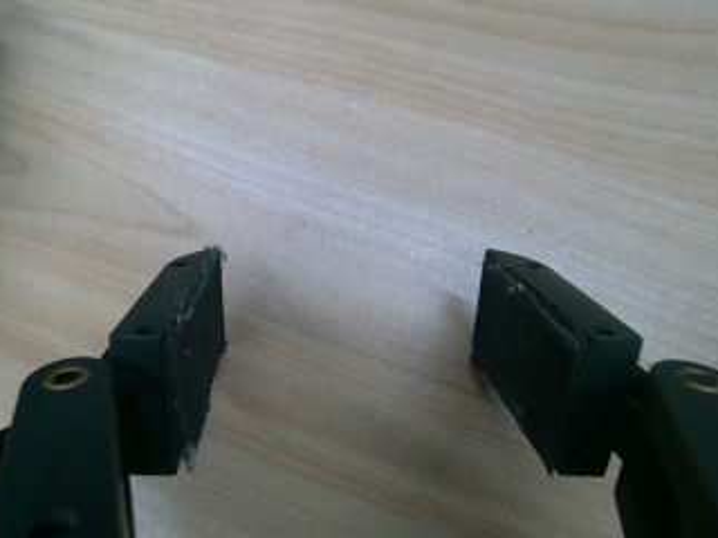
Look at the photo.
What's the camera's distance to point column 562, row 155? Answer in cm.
12.8 centimetres
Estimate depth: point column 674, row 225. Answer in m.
0.123 metres
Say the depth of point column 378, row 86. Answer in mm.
132 millimetres
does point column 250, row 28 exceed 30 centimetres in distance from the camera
No
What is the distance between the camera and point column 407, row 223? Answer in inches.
4.7 inches
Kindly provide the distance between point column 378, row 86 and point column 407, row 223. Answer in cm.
4.1 centimetres
